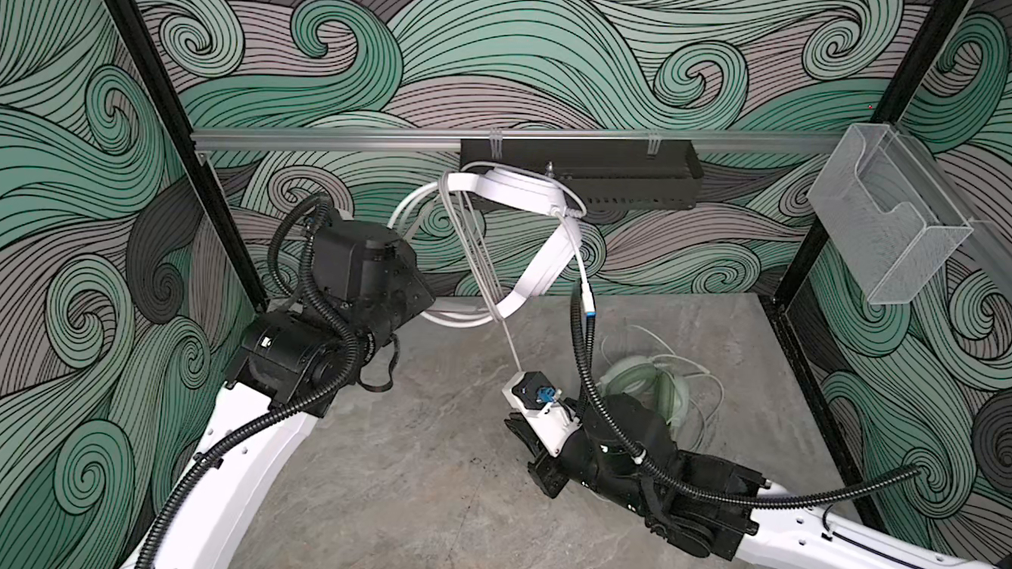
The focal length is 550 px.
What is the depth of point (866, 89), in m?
0.942
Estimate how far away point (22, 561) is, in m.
0.656
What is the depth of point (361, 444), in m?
1.008
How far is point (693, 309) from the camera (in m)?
1.251
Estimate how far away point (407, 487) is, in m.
0.953
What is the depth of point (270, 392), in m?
0.412
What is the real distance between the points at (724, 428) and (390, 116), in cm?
83.2
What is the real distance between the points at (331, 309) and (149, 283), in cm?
61.4
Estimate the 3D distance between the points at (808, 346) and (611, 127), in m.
0.663
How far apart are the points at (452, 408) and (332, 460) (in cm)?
23.7
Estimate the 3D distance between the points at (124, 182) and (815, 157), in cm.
119.1
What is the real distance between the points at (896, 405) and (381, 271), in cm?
93.2
